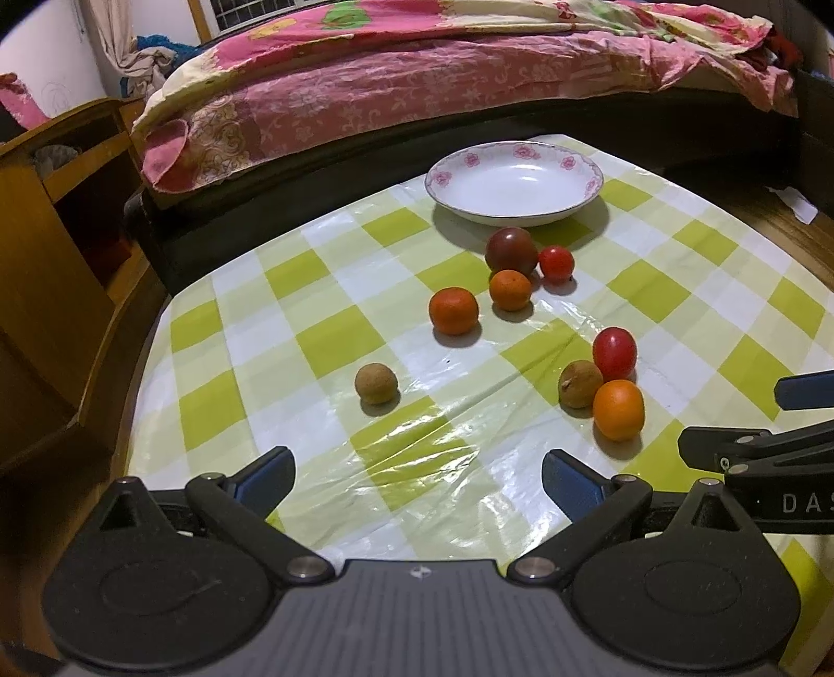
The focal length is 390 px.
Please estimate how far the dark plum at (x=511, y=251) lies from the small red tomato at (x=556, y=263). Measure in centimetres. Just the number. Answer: 3.6
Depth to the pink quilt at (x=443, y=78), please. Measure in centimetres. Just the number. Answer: 38.8
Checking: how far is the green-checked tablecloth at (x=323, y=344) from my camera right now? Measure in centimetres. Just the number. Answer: 28.7
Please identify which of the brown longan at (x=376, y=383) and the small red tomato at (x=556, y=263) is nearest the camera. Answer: brown longan
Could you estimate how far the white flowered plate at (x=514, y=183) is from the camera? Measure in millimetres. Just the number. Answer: 390
